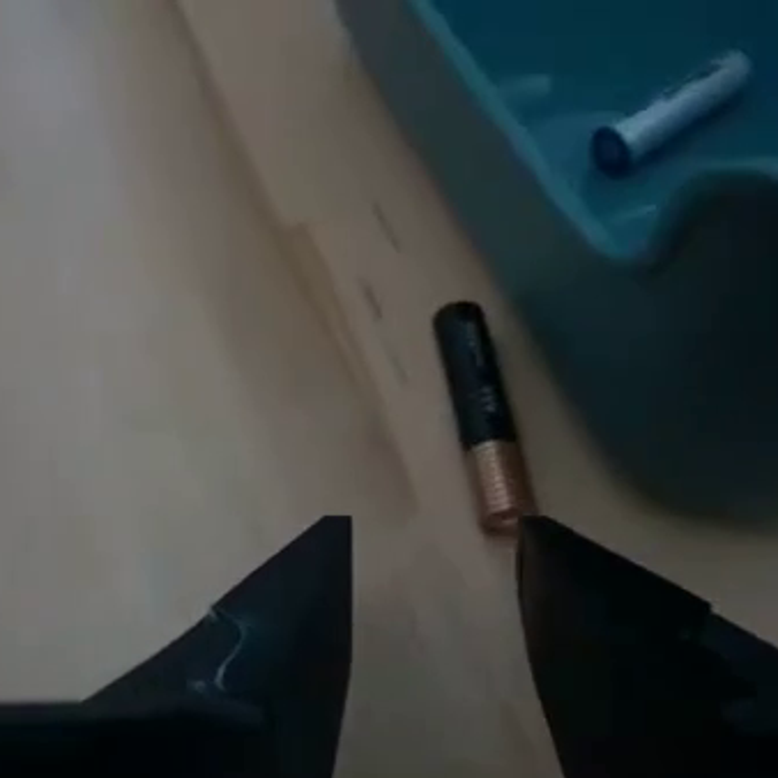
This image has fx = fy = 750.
Operator: Gripper aimed at the duracell at (479, 415), within 1 inch? Answer yes or no.
Robot: yes
Operator: What lateral offset do the fingertips have to make up to be aligned with the teal plastic tray at (721, 346)?
Robot: right: 1.1 inches
Operator: To aim the TCP right at the teal plastic tray at (721, 346), is that up or down in the image?
Robot: up
Operator: Along the approach axis only, how far from the fingertips to the duracell at (479, 415)?
Robot: 1.1 inches
